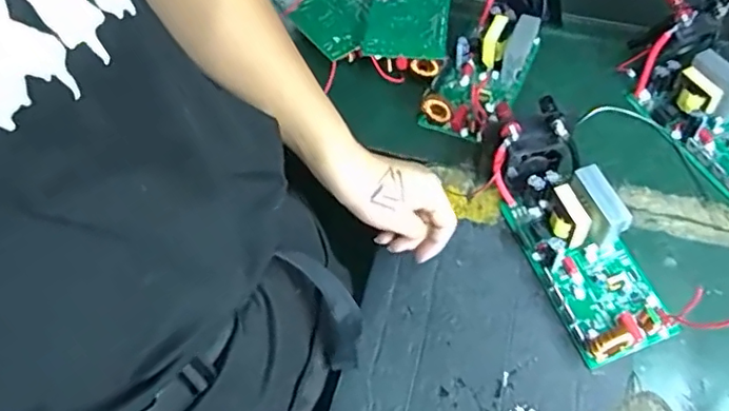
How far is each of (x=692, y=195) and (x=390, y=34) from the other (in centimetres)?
38.9

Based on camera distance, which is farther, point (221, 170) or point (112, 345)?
point (221, 170)

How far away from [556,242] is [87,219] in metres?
0.41

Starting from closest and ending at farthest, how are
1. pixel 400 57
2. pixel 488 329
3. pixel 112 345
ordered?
1. pixel 112 345
2. pixel 488 329
3. pixel 400 57

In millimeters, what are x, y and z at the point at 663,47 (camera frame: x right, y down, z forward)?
(334, -176, 636)

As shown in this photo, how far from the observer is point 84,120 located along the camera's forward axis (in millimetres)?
236

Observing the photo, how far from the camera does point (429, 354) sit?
555 millimetres

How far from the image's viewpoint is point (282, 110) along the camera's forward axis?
471mm

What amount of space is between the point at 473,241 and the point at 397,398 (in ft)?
0.57

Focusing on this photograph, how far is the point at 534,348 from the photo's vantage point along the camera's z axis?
54.5 cm

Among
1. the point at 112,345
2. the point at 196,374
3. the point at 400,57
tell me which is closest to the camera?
the point at 112,345

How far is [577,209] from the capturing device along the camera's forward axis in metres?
0.56

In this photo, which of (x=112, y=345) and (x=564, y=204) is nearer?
(x=112, y=345)

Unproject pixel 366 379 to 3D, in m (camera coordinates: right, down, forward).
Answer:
(0.003, 0.157, 0.549)

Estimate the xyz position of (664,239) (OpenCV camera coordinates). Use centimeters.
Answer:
(30.7, 3.5, 59.1)

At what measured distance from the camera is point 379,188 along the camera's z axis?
505 mm

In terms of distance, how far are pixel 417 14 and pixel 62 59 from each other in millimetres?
580

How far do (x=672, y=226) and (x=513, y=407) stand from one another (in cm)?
25.7

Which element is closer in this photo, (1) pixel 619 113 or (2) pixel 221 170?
(2) pixel 221 170

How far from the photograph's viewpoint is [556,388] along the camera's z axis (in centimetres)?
52.7

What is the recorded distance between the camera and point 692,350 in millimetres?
534

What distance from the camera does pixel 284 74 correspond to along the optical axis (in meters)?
0.47

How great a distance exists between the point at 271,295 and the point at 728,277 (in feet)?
1.43
